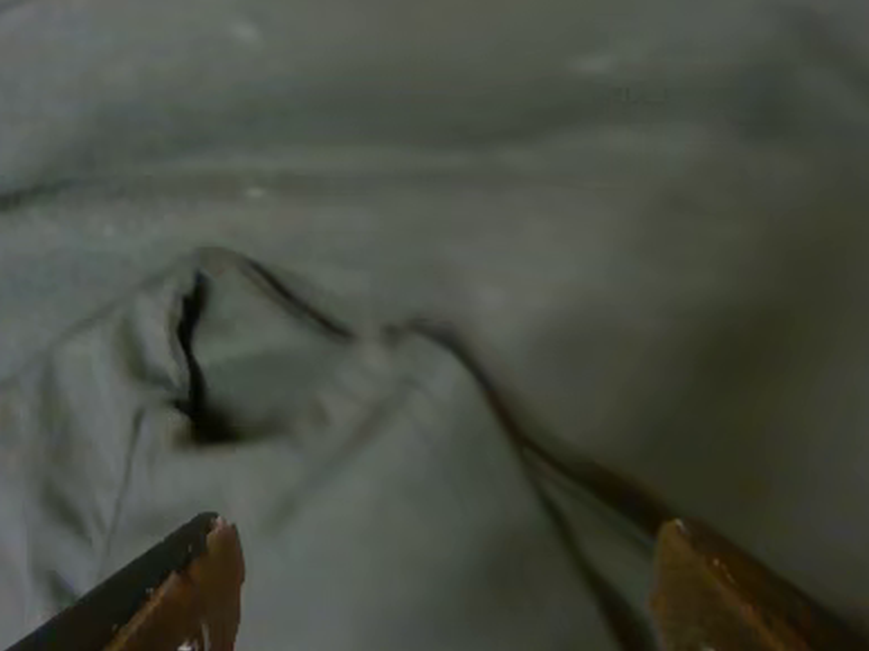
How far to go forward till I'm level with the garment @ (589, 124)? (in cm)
Only counting the approach direction, the garment is forward of the fingertip plane by 9 cm.
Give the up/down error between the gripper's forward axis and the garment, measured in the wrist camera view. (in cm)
Relative to where the jaws point in the wrist view, the garment is 4 cm up.
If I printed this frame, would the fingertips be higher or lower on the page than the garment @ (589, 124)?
In the frame, the fingertips appear lower than the garment @ (589, 124).
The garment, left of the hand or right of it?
The garment lies to the gripper's right.
